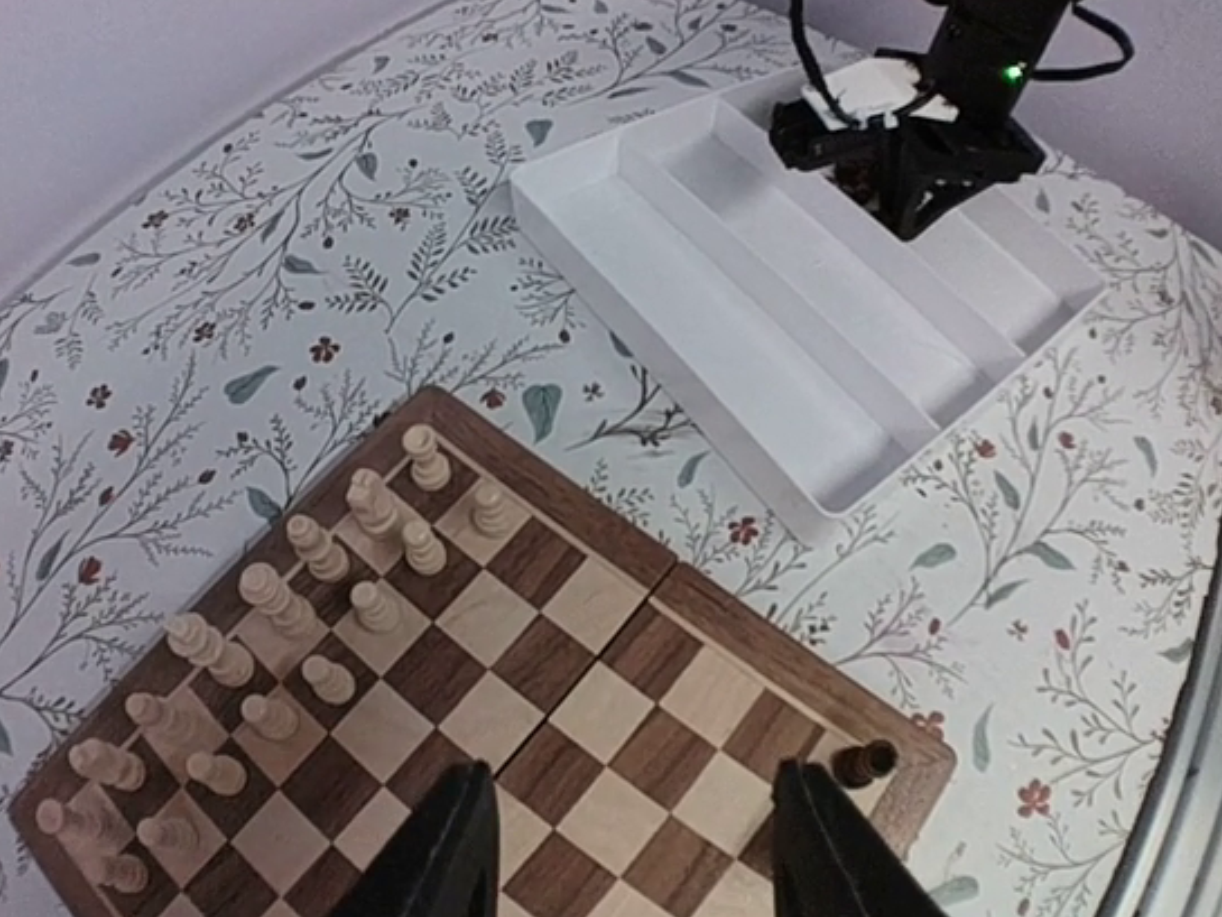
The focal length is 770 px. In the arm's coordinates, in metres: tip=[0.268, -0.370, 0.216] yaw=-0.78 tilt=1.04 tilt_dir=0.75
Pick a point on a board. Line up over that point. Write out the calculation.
Board: pixel (541, 619)
Going straight down, the gripper lands at: (602, 840)
Error right in the image ≈ -0.025 m
Error up in the image ≈ 0.085 m
Image right, in the arm's axes = (cos(yaw), sin(yaw)) = (cos(-0.78), sin(-0.78)) = (0.711, -0.703)
Image up, in the arm's axes = (-sin(yaw), cos(yaw)) = (0.703, 0.711)
Move = error right × image right + error up × image up = -0.025 × (0.711, -0.703) + 0.085 × (0.703, 0.711) = (0.042, 0.078) m
Target = tip + move = (0.268, -0.370) + (0.042, 0.078) = (0.310, -0.292) m
Length of the move = √(0.042² + 0.078²) = 0.089 m
Lined up to begin with (within 0.02 m)? 0.089 ≥ 0.02, so no
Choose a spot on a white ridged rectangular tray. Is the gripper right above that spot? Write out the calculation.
White ridged rectangular tray: pixel (821, 341)
Going straight down, the gripper lands at: (602, 840)
Error right in the image ≈ 0.107 m
Error up in the image ≈ 0.234 m
Image right, in the arm's axes = (cos(yaw), sin(yaw)) = (cos(-0.78), sin(-0.78)) = (0.711, -0.703)
Image up, in the arm's axes = (-sin(yaw), cos(yaw)) = (0.703, 0.711)
Move = error right × image right + error up × image up = 0.107 × (0.711, -0.703) + 0.234 × (0.703, 0.711) = (0.241, 0.091) m
Target = tip + move = (0.268, -0.370) + (0.241, 0.091) = (0.509, -0.279) m
Length of the move = √(0.241² + 0.091²) = 0.258 m
Lined up (within 0.02 m)? 0.258 ≥ 0.02, so no
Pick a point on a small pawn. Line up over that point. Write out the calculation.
Small pawn: pixel (422, 447)
Going straight down, the gripper lands at: (602, 840)
Error right in the image ≈ -0.075 m
Error up in the image ≈ 0.144 m
Image right, in the arm's axes = (cos(yaw), sin(yaw)) = (cos(-0.78), sin(-0.78)) = (0.711, -0.703)
Image up, in the arm's axes = (-sin(yaw), cos(yaw)) = (0.703, 0.711)
Move = error right × image right + error up × image up = -0.075 × (0.711, -0.703) + 0.144 × (0.703, 0.711) = (0.048, 0.155) m
Target = tip + move = (0.268, -0.370) + (0.048, 0.155) = (0.316, -0.215) m
Length of the move = √(0.048² + 0.155²) = 0.162 m
Lined up to begin with (within 0.02 m)? 0.162 ≥ 0.02, so no
